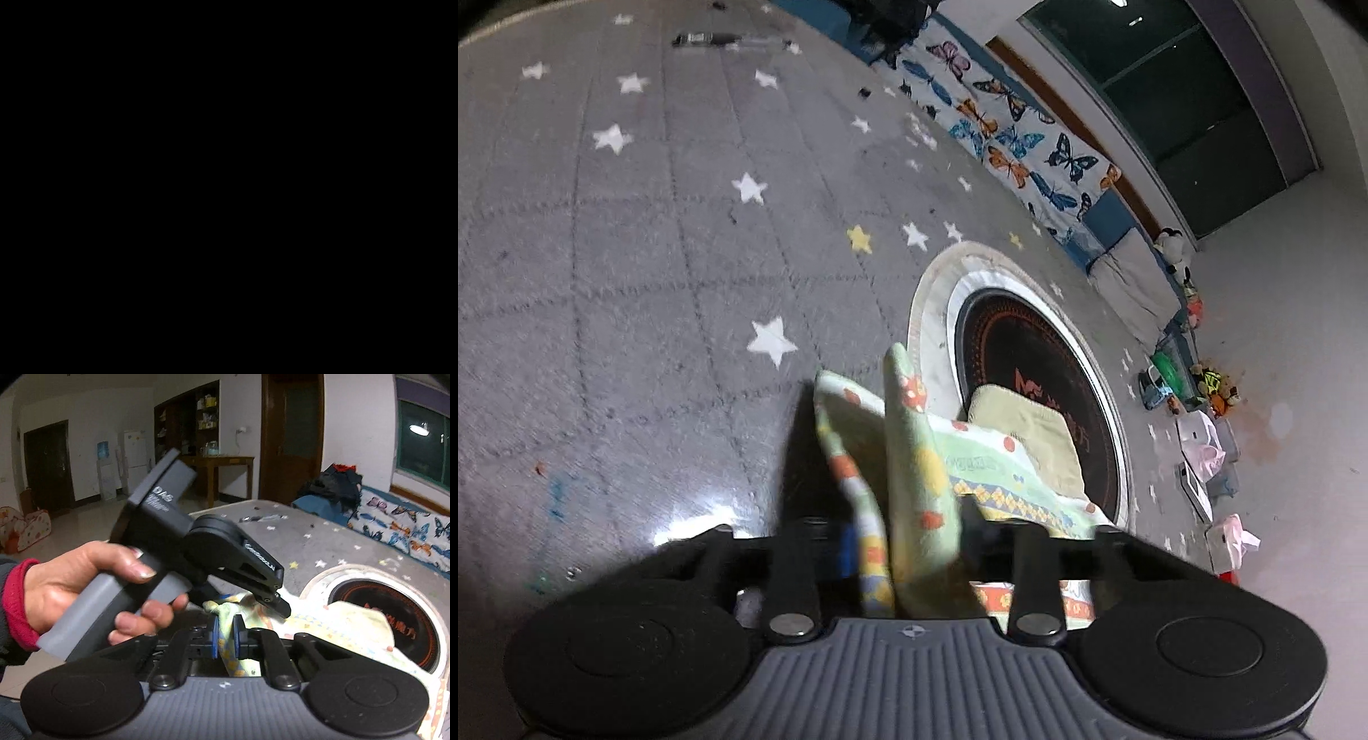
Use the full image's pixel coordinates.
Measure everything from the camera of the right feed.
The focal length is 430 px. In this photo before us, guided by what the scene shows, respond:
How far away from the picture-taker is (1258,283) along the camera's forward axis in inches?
79.72

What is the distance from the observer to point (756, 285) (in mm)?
186

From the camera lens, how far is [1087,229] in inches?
75.91

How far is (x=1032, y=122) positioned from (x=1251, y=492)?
204.8 cm

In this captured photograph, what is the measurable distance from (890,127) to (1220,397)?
7.589 ft

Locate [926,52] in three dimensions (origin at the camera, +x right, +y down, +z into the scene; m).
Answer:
(0.043, -1.434, 1.308)

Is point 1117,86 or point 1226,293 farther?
point 1226,293

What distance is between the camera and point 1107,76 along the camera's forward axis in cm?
189.2

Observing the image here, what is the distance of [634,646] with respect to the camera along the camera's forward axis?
0.046m

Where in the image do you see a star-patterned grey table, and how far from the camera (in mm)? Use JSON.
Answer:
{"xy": [628, 285], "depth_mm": 139}

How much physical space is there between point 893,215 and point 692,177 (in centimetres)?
15.4

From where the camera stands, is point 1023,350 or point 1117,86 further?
point 1117,86

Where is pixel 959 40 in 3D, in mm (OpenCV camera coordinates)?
(183, -1552, 1331)

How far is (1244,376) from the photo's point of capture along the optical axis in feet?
6.242

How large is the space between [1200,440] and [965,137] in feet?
4.740

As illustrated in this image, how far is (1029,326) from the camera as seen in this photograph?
1.250ft

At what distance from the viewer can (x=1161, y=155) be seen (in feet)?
7.249

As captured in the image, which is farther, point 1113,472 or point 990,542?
point 1113,472
